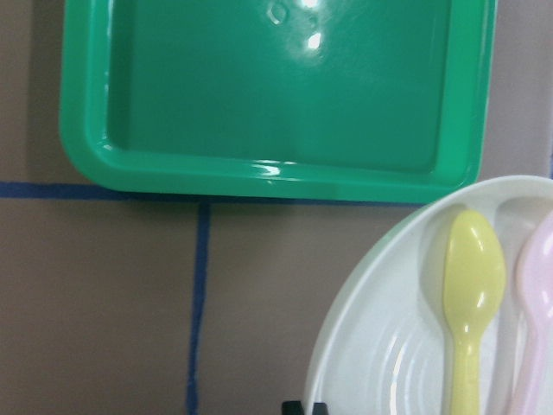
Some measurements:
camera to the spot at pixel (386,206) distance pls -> 0.34 m
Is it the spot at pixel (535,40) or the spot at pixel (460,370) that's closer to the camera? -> The spot at pixel (460,370)
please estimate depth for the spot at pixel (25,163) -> 0.25 m
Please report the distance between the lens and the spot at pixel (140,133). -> 0.26 m
